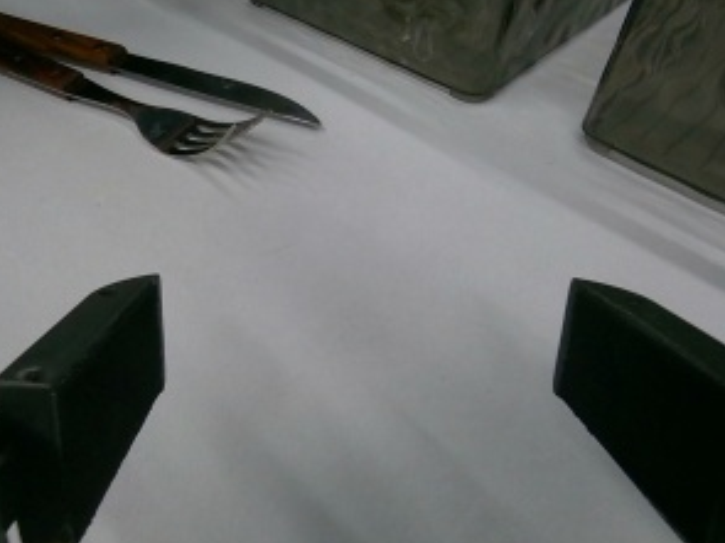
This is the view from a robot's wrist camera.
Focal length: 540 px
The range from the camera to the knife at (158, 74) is 9.0 in.
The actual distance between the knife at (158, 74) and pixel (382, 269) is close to 5.7 in.
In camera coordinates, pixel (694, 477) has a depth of 2.9 in.
